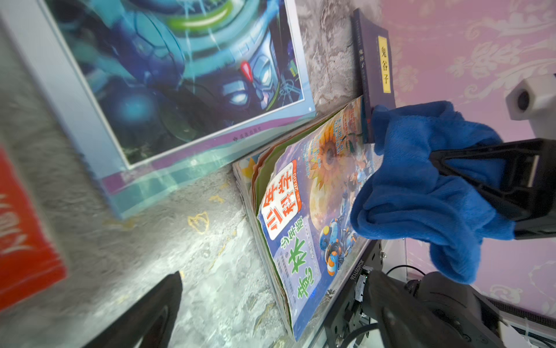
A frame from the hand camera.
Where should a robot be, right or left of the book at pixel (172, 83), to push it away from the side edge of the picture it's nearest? left
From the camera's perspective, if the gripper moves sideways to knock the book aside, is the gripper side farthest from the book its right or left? right
